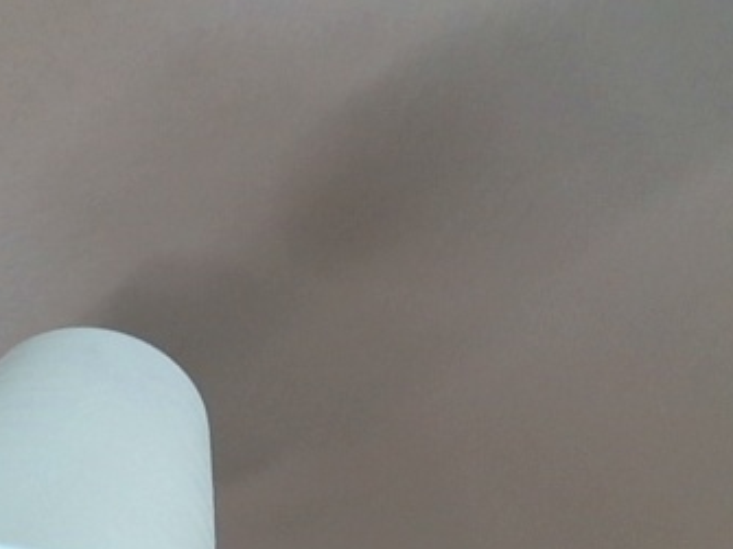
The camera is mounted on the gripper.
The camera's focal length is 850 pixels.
Operator: Given 70 centimeters, is the spot at pixel [394, 438] nearer the camera than that?
Robot: yes
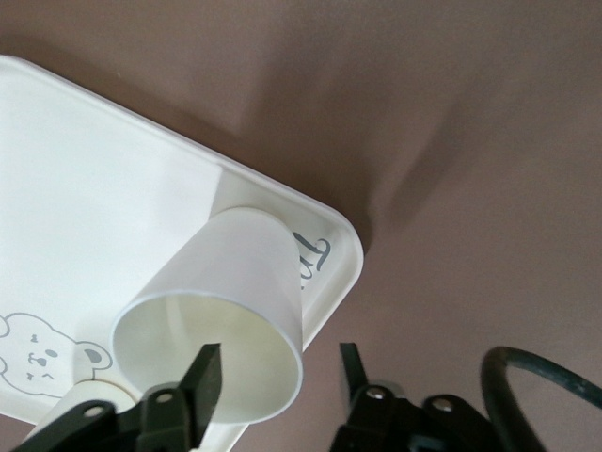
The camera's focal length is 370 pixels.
Operator: Given 10 centimeters, is the spot at pixel [87, 132] nearer the camera than that?
Robot: no
